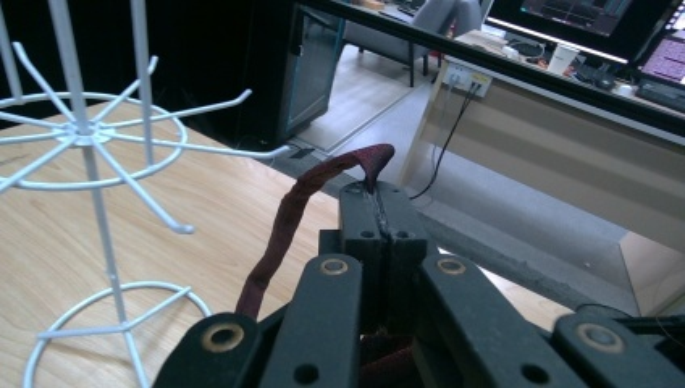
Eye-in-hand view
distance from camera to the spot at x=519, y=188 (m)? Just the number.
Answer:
2.08
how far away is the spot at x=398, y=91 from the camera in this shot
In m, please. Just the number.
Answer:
3.07
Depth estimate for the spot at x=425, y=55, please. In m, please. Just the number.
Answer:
3.57
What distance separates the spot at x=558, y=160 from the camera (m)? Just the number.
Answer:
1.33
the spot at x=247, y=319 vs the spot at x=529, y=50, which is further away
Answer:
spot at x=529, y=50
